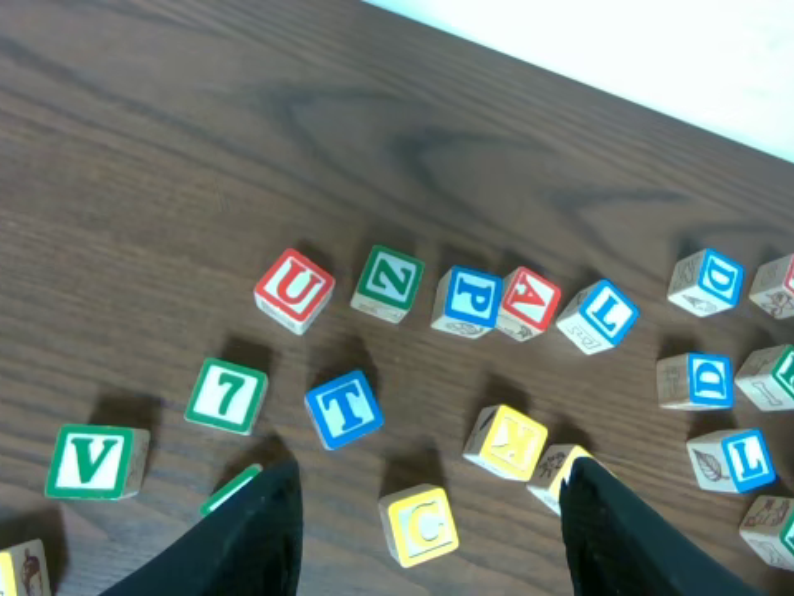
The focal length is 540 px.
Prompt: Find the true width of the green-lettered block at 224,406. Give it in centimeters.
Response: 3.1 centimeters

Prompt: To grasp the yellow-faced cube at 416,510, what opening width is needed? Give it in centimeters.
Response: 3.2 centimeters

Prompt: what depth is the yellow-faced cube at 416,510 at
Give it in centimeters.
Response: 25.8 centimeters

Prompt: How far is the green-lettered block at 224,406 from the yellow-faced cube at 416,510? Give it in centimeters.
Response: 10.3 centimeters

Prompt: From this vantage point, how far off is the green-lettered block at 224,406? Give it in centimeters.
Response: 24.9 centimeters

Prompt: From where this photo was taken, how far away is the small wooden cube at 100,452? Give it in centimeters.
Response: 23.2 centimeters

